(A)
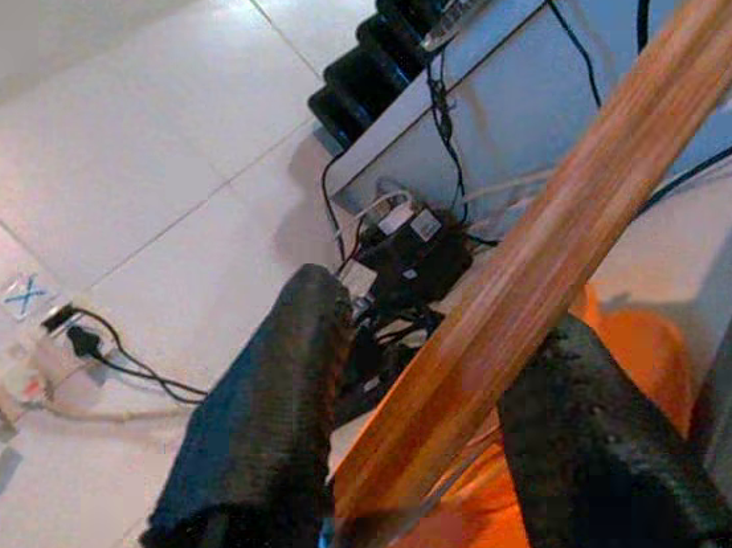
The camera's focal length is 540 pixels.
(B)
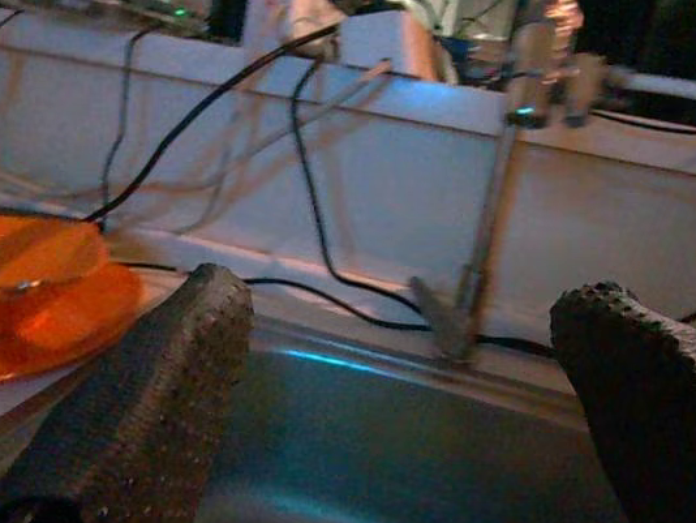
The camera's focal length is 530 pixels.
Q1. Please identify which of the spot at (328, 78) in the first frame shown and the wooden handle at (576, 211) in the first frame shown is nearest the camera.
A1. Looks like the wooden handle at (576, 211) in the first frame shown.

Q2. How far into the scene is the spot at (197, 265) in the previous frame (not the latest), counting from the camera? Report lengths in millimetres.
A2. Estimated at 804 millimetres.

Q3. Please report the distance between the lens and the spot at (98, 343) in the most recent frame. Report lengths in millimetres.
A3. I'd say 402 millimetres.

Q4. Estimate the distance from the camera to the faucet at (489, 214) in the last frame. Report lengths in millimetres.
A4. About 428 millimetres from the camera.

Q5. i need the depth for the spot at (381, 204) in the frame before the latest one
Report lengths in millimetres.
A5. Depth: 823 millimetres.

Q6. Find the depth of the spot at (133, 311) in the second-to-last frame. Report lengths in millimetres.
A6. Somewhere near 752 millimetres.

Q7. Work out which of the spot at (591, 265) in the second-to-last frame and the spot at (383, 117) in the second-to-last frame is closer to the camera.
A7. The spot at (591, 265) in the second-to-last frame, I think.

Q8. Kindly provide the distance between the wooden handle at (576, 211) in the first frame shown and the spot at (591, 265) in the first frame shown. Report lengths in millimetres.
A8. Somewhere around 8 millimetres.

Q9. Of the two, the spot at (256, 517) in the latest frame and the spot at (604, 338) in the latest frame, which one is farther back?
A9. The spot at (256, 517) in the latest frame, it's more distant.

